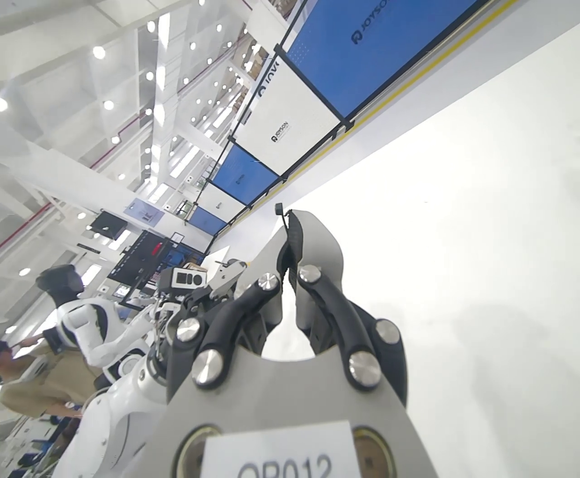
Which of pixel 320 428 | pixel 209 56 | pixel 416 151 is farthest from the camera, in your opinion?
pixel 209 56

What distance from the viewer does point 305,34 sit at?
1656 millimetres

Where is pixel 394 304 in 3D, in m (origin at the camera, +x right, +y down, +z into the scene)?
(0.126, 0.111, 0.277)

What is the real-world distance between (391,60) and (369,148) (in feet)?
2.522

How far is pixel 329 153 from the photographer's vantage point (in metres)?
2.220

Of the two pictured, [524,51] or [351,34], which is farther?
[351,34]

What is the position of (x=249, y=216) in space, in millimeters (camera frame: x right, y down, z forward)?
(-891, -140, 3395)

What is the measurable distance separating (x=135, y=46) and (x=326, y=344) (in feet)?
17.753

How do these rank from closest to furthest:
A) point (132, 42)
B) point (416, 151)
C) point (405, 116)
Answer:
point (416, 151) → point (405, 116) → point (132, 42)

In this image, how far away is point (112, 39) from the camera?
9.143 feet

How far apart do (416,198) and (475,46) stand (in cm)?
179.3

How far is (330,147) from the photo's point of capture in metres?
2.308

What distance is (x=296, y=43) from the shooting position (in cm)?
171.0

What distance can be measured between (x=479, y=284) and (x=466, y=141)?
0.235m

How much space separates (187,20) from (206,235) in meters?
4.140

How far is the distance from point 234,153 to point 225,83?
13.321 ft

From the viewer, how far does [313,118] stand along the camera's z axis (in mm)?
2145

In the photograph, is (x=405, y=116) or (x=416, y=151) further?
(x=405, y=116)

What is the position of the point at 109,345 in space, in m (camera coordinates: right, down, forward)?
(-0.949, 0.594, 0.991)

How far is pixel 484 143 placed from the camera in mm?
298

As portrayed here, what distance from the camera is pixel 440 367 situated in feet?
0.673

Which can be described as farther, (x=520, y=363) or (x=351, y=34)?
(x=351, y=34)

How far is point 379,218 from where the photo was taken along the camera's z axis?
1.270 ft
